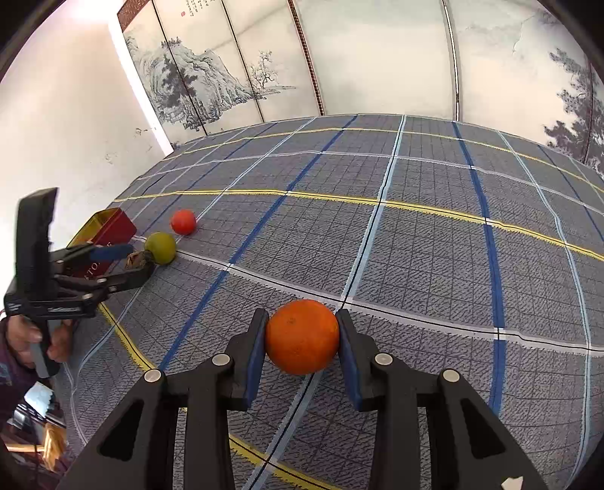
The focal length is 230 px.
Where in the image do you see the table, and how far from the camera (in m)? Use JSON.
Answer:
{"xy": [415, 225], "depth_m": 0.175}

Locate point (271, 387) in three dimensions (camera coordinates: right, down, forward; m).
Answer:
(-0.017, 0.076, 0.118)

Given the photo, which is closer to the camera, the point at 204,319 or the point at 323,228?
the point at 204,319

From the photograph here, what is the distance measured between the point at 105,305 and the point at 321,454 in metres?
0.279

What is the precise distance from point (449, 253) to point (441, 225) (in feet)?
0.103

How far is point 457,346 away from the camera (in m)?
0.105

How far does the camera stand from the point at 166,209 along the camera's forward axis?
328 millimetres

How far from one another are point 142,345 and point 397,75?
2.866 feet

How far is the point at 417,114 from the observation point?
1.964 feet

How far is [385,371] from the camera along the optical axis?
2.68 inches

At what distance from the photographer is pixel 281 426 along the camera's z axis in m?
0.101

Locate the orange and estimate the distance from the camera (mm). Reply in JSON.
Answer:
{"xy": [302, 335], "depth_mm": 96}

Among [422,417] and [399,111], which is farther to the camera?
[399,111]

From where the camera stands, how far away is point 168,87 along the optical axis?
3.533ft

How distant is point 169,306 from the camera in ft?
0.591

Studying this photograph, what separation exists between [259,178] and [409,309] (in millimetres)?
254

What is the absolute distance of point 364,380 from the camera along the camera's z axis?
0.225 feet

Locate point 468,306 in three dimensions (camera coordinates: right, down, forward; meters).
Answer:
(0.107, 0.032, 0.118)

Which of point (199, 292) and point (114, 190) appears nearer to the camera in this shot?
point (199, 292)
